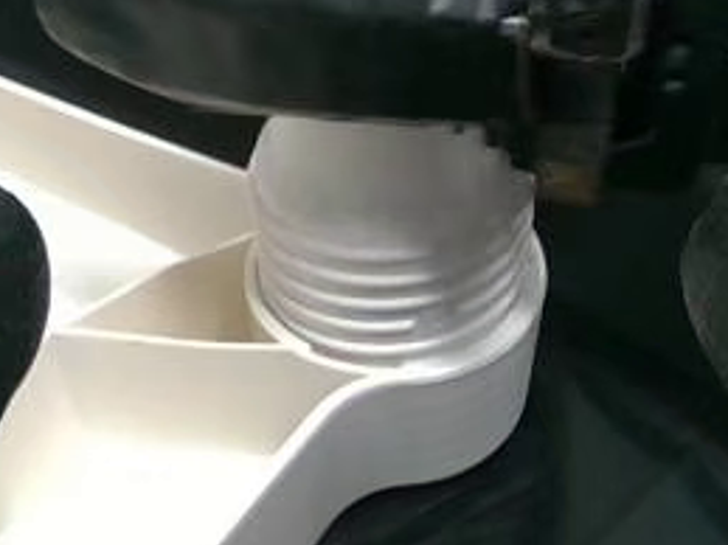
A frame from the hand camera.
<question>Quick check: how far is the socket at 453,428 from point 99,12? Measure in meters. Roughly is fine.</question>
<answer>My estimate is 0.08 m.</answer>
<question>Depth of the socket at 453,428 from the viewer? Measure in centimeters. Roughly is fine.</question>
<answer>18 cm.</answer>
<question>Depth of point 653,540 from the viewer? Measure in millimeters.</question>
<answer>I'd estimate 176 mm.</answer>
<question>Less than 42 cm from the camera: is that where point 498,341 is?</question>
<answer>yes</answer>
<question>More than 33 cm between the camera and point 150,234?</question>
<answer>no</answer>
